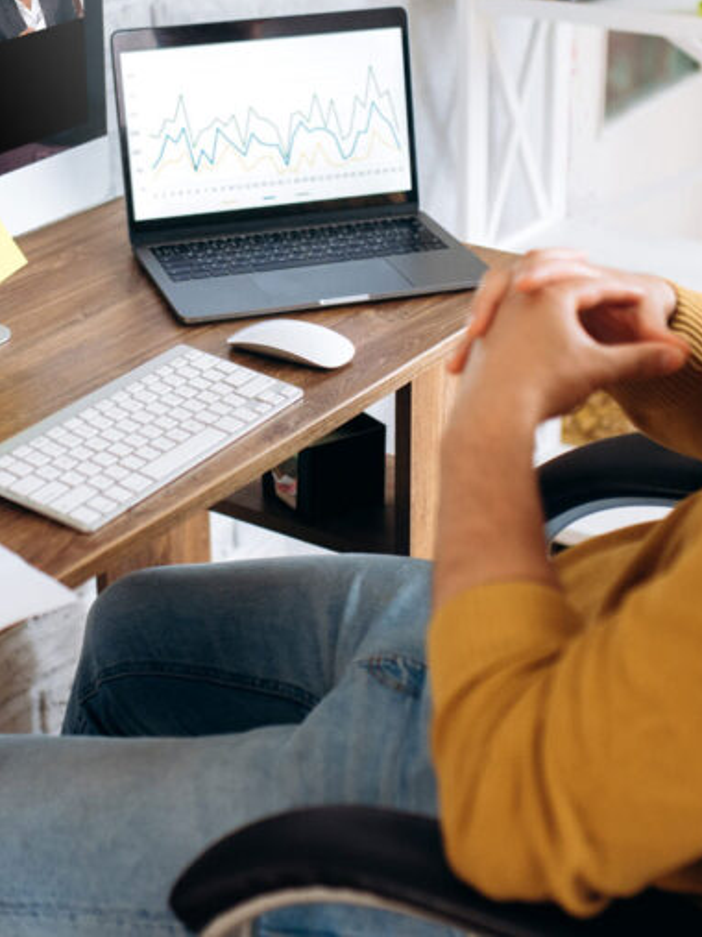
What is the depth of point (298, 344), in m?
1.50
